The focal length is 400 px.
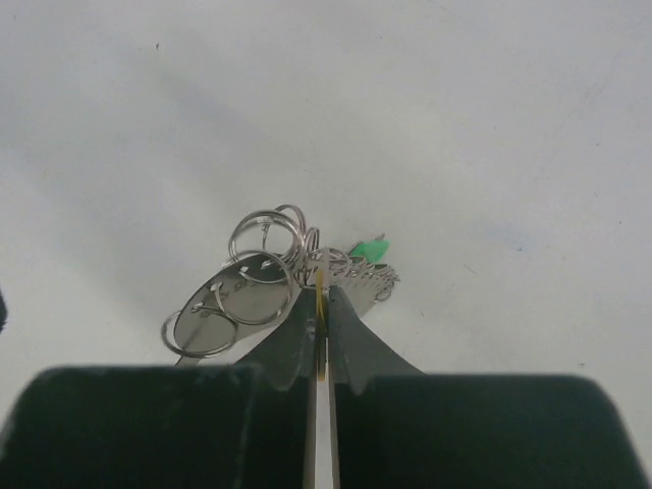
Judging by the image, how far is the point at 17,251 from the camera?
26.5cm

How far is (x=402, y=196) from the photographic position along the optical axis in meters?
0.270

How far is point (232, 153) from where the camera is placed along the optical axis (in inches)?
11.19

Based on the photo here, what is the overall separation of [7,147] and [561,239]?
39.7 centimetres

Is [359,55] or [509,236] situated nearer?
[509,236]

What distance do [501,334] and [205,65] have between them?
290 millimetres

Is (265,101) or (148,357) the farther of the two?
(265,101)

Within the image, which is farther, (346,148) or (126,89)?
(126,89)

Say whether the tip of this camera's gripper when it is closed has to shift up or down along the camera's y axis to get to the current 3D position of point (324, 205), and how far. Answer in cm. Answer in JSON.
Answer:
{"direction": "up", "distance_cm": 4.8}

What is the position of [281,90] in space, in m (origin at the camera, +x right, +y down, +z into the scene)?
(-0.035, -0.121, 0.301)

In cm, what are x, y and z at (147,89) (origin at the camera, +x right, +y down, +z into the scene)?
(-13.9, -12.4, 30.4)

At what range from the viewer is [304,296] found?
5.15 inches

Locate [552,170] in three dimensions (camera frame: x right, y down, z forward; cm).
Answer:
(15.6, -5.5, 27.4)

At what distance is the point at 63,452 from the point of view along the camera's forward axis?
0.030 metres

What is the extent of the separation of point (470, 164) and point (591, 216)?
8.6cm

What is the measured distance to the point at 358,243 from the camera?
0.850 feet

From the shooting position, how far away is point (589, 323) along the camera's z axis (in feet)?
0.787

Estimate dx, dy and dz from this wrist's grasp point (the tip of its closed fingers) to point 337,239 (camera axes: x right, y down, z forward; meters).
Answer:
(0.008, -0.024, 0.112)

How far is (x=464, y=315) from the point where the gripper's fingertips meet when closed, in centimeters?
12.9

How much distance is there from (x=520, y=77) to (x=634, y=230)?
13.7cm

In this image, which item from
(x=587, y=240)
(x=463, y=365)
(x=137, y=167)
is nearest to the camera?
(x=463, y=365)

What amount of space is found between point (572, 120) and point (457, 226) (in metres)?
0.123

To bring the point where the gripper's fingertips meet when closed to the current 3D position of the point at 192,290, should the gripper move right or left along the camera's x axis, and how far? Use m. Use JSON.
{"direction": "left", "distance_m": 0.085}

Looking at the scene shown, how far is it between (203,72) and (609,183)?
307 mm

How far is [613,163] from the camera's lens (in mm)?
274

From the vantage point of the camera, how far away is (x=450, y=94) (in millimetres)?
296

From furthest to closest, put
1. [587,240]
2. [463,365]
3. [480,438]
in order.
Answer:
[587,240] → [463,365] → [480,438]
